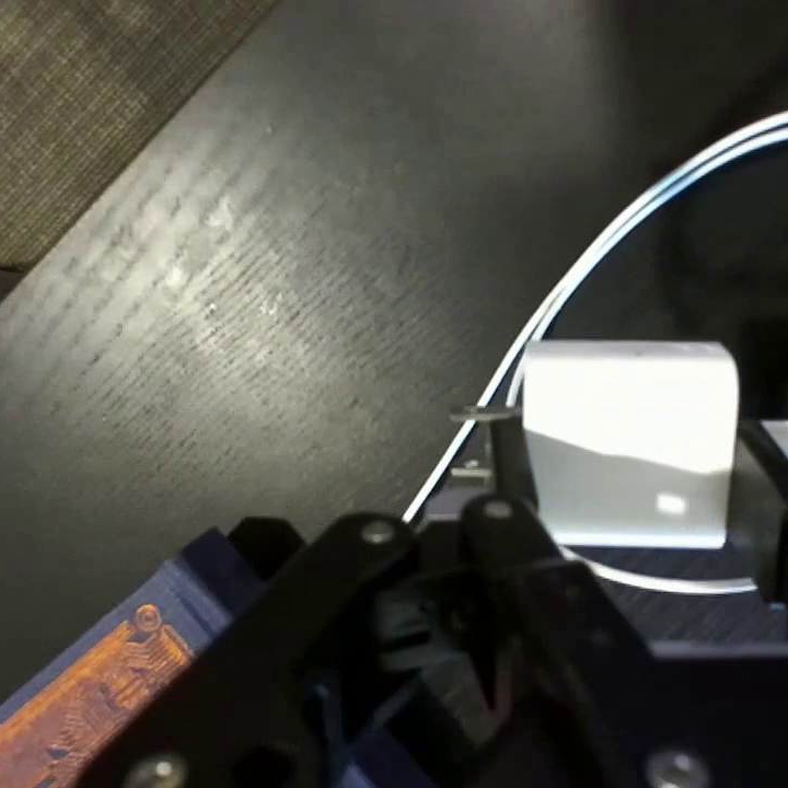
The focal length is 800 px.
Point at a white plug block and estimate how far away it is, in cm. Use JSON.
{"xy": [627, 401], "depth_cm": 16.0}
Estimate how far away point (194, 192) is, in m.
0.326
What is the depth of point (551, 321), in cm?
31.5
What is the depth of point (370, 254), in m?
0.321
